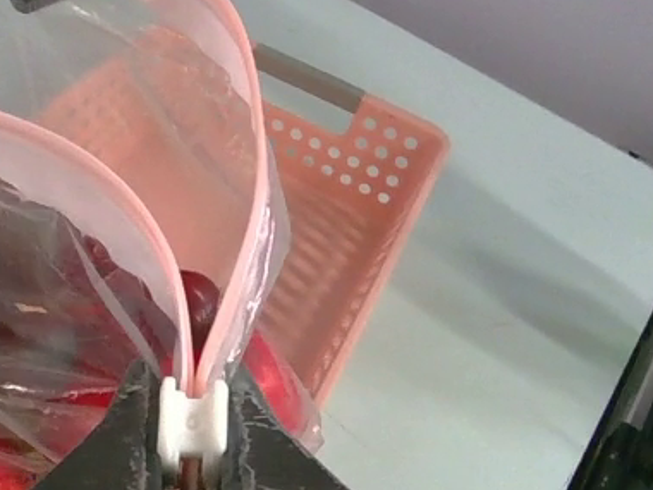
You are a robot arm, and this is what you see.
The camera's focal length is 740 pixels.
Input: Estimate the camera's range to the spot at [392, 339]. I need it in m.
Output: The camera is 0.472 metres from the spot at [392, 339].
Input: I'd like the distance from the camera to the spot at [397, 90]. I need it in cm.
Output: I'd estimate 67.7 centimetres.
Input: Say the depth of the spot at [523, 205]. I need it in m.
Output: I'd estimate 0.612 metres.
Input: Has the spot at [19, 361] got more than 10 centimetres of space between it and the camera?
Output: yes
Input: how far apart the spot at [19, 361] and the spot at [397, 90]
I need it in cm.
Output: 55.0 centimetres
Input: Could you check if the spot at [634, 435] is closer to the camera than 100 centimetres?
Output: yes
